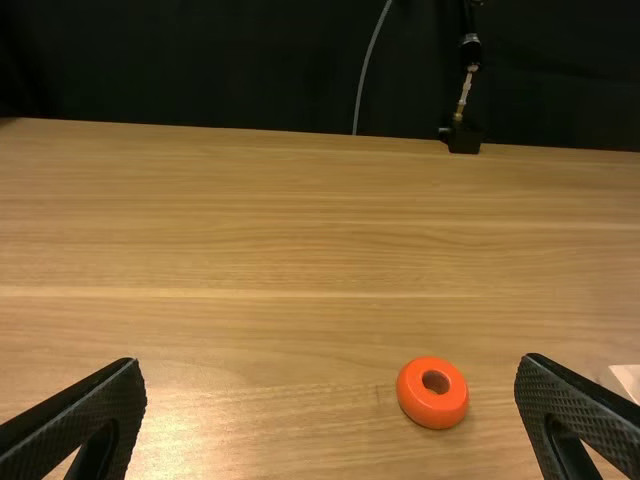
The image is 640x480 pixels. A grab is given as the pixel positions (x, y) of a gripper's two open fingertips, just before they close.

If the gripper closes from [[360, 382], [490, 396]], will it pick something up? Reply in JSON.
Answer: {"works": true}

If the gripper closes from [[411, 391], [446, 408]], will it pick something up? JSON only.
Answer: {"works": false, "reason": "too_narrow"}

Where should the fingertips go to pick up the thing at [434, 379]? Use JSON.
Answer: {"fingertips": [[381, 373], [481, 428]]}

